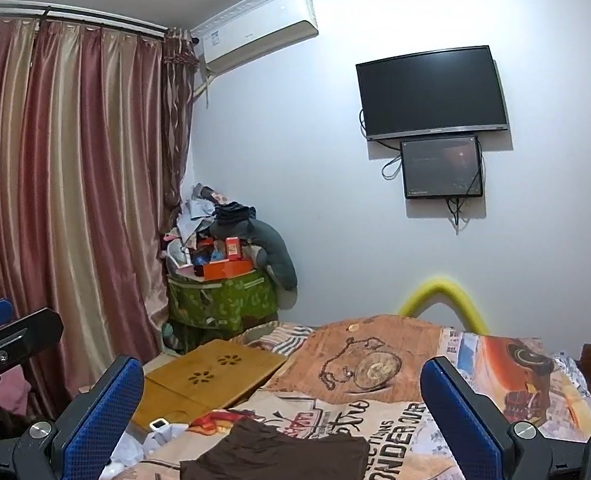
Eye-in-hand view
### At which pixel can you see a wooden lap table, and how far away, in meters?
(210, 379), 0.88 m

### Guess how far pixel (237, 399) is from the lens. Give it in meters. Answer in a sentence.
Looking through the camera, pixel (237, 399) is about 0.79 m away.

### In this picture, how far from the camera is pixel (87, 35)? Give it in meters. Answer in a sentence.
In this image, the depth of pixel (87, 35) is roughly 1.53 m.

